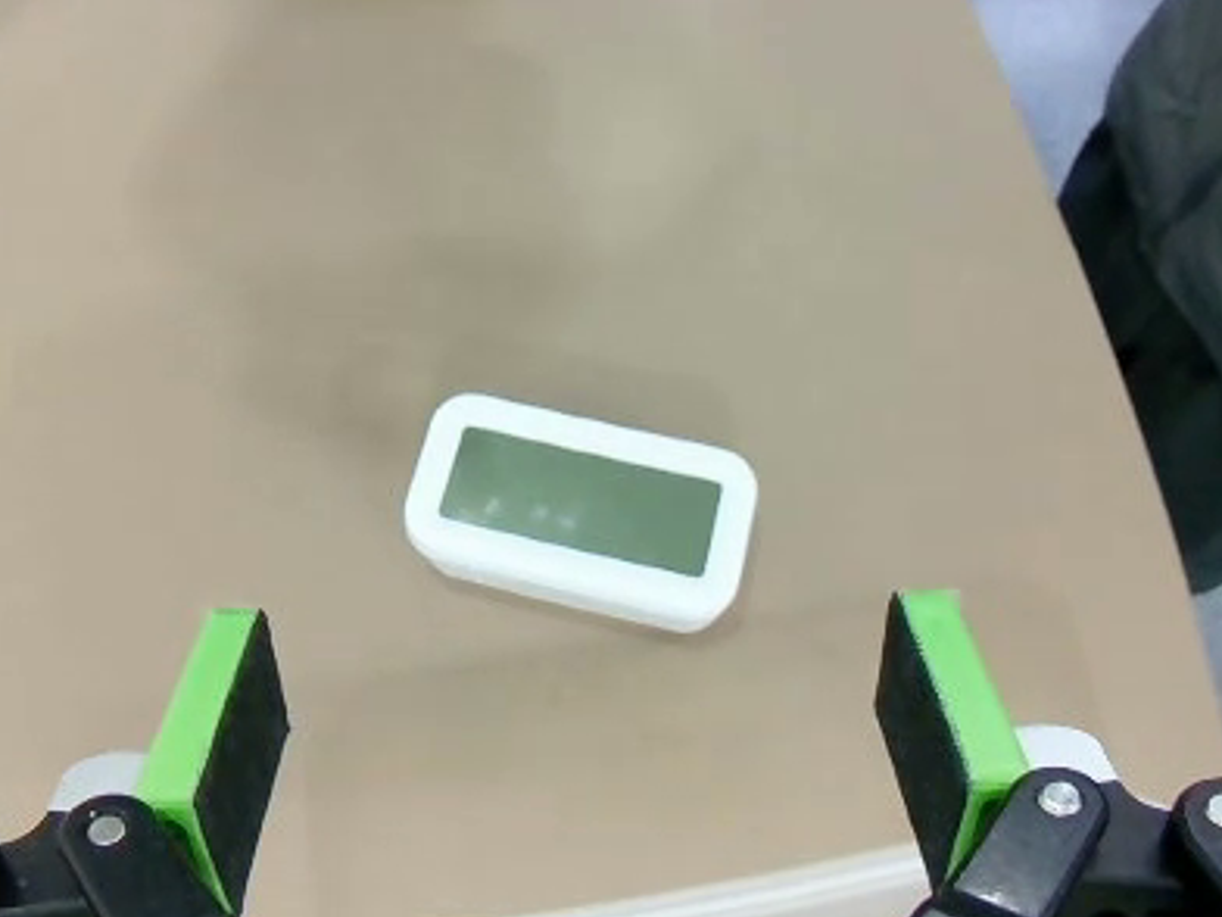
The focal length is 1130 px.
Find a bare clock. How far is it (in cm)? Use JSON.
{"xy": [584, 509], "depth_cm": 44.3}
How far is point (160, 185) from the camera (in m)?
0.579
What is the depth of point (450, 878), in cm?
42.0
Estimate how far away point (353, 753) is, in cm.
44.5
